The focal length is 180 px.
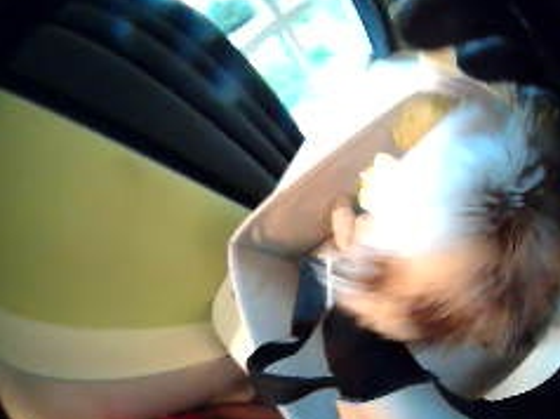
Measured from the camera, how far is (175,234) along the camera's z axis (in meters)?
0.317

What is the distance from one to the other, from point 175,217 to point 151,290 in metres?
0.166

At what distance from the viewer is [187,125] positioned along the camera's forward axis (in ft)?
1.145

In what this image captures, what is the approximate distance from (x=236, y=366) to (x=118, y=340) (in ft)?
1.008

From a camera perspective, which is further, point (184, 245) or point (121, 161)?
point (184, 245)

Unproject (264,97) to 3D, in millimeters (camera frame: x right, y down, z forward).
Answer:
(-43, -377, 554)

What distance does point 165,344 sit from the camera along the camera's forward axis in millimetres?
285

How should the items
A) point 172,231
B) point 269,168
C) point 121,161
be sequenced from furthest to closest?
1. point 269,168
2. point 172,231
3. point 121,161

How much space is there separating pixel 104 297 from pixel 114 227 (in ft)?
0.477

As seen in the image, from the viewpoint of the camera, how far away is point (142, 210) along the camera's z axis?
0.257 m

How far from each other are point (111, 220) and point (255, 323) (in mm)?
272

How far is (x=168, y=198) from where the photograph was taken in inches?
11.49

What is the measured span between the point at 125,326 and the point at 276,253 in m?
0.362

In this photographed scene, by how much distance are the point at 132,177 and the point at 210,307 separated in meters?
0.381

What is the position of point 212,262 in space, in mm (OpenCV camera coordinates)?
(-157, 127, 404)

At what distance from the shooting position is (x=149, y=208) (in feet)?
0.876

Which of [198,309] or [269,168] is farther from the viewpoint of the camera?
[269,168]

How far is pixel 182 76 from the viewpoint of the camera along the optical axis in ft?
1.063

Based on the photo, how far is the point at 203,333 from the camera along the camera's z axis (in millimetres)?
386

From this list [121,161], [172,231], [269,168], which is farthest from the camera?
[269,168]

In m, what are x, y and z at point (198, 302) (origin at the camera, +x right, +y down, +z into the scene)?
(-0.201, 0.238, 0.399)

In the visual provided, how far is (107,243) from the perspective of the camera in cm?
21.5

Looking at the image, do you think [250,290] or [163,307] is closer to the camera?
[250,290]
